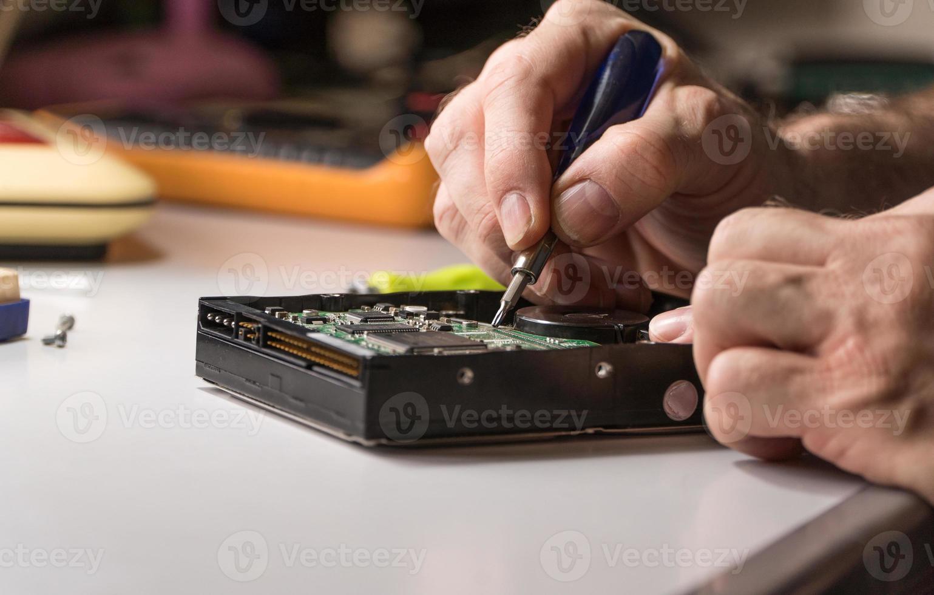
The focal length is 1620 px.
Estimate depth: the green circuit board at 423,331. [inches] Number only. 20.8
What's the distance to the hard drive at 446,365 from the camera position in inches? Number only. 19.5
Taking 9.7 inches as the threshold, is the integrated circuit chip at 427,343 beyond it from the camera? Yes.
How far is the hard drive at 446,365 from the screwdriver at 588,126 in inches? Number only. 7.1
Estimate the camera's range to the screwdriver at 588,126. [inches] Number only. 25.3
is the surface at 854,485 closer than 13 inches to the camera No.
